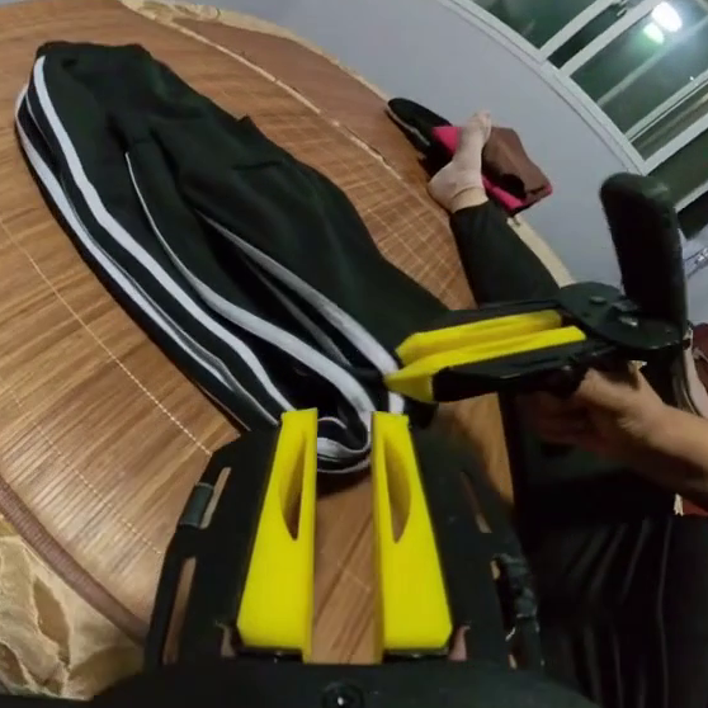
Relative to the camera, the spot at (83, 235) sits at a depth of 23.6 cm.
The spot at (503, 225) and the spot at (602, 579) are 65.2 cm apart.
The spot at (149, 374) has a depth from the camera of 22.5 cm.
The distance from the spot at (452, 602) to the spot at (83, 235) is 33.3 cm.
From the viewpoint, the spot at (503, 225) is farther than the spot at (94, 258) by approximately 46.1 cm.
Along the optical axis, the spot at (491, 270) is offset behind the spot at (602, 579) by 35.4 cm.
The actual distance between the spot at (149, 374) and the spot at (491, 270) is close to 58.6 cm.
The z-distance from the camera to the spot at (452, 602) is 5.9 cm.
